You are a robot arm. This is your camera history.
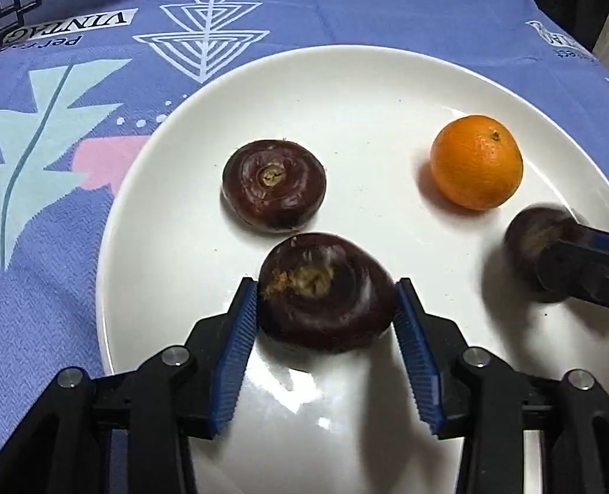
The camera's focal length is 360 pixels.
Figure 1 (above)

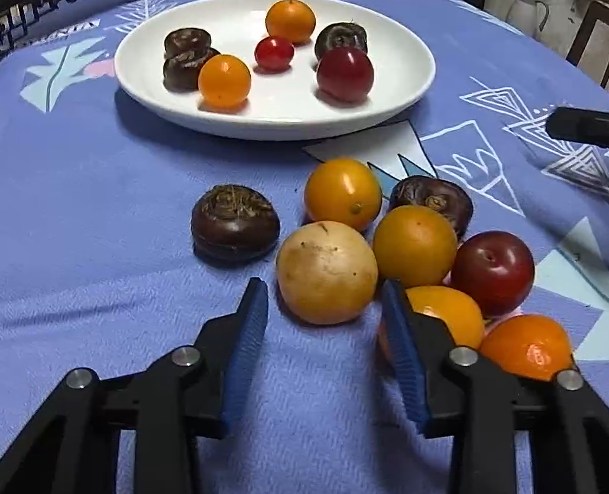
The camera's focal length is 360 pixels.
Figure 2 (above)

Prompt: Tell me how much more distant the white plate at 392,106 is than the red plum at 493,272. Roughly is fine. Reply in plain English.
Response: Depth difference is 0.06m.

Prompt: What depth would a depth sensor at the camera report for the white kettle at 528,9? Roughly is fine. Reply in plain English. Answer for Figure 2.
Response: 1.02m from the camera.

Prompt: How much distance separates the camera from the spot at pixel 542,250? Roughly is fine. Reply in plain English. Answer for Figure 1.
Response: 0.13m from the camera.

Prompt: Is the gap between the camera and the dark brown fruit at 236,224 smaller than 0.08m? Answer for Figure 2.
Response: No

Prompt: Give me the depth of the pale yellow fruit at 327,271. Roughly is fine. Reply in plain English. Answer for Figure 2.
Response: I'd estimate 0.13m.

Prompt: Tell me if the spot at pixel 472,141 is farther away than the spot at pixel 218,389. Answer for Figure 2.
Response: Yes

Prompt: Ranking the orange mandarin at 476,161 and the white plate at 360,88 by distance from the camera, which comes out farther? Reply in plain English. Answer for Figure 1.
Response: The white plate is the more distant one.

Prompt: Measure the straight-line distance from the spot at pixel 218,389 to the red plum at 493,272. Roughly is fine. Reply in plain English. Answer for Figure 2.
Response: About 0.11m, straight-line.

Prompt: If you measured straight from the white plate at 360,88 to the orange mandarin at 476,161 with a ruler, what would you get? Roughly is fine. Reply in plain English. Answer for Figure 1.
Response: Just about 0.08m.

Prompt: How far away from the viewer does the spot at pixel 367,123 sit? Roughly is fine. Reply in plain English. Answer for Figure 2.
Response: Its depth is about 0.20m.

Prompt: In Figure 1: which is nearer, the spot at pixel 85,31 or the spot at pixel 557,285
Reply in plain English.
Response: The spot at pixel 557,285, I think.

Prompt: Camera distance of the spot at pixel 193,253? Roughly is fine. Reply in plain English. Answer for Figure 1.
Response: Close to 0.13m.

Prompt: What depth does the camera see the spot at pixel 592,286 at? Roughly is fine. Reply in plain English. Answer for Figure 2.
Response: Close to 0.16m.

